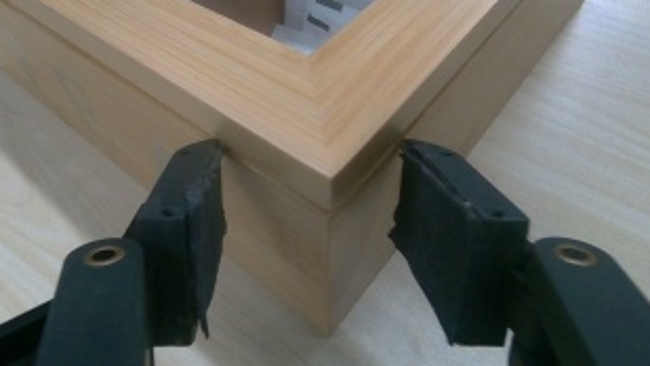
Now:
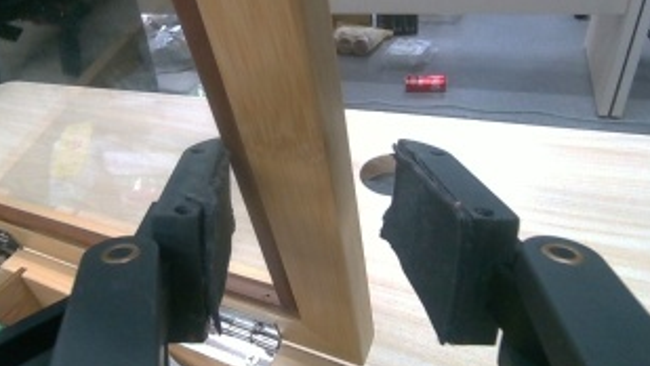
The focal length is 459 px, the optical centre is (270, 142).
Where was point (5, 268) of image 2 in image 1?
out of view
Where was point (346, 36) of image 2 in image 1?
out of view
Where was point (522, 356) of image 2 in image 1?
on the gripper
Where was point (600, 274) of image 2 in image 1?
on the gripper
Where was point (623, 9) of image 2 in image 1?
out of view
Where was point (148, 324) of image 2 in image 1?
on the gripper
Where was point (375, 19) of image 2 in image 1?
out of view
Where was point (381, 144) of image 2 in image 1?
out of view
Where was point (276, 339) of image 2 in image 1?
out of view
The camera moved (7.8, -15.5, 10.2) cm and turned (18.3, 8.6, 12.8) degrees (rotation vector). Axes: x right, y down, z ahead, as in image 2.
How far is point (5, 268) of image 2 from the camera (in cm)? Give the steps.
Match in image 1: out of view, so can't triangulate
Depth ≈ 20.0 cm
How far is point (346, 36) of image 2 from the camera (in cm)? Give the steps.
Match in image 1: out of view, so can't triangulate
Depth ≈ 196.0 cm
